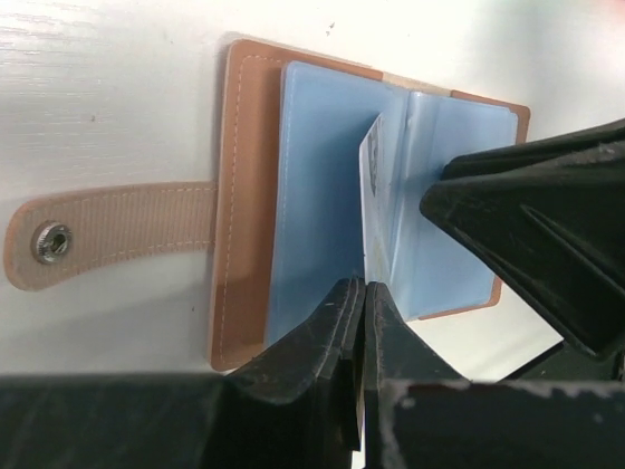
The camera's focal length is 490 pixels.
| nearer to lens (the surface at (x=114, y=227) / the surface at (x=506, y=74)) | the surface at (x=114, y=227) |
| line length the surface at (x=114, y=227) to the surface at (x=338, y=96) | 81 mm |
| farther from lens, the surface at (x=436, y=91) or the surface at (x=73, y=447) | the surface at (x=436, y=91) |
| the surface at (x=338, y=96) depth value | 166 mm |
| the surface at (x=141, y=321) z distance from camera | 150 mm |
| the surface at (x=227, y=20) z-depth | 143 mm |
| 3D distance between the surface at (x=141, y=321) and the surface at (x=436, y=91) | 140 mm |
